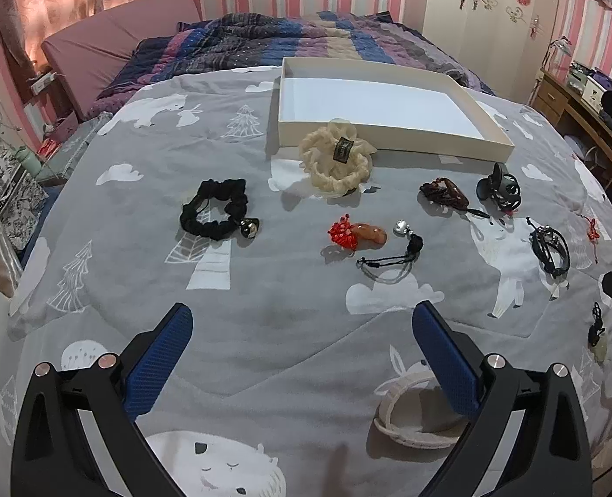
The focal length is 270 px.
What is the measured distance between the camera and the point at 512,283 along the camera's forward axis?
20.3 centimetres

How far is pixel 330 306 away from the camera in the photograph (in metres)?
0.194

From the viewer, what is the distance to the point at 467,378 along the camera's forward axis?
0.211ft

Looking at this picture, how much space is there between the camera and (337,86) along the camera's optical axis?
0.386 m

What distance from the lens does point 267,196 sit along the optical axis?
0.250 metres

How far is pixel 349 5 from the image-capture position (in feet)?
6.179

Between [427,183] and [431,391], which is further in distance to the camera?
[427,183]

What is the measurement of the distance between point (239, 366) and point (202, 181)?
0.187m

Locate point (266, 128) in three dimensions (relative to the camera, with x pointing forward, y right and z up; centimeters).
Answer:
(31.2, -5.0, 15.0)

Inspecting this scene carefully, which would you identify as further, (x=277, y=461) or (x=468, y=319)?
(x=468, y=319)

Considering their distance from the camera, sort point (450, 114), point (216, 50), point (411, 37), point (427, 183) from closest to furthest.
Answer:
point (427, 183)
point (450, 114)
point (216, 50)
point (411, 37)

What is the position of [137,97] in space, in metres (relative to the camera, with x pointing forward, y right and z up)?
(0.391, -0.331, 0.290)

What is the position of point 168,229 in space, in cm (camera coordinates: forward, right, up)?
(22.5, -12.7, 1.6)

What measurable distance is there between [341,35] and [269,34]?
0.456m

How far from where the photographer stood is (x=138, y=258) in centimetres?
20.7

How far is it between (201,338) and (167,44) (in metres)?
1.761

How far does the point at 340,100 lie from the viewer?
1.181ft

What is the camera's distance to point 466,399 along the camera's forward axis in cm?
6.2

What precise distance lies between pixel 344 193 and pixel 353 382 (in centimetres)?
16.6

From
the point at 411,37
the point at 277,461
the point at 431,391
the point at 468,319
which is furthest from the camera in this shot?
the point at 411,37

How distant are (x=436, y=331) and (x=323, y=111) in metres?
0.334

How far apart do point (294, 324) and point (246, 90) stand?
1.226 feet

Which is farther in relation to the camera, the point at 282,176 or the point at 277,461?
the point at 282,176
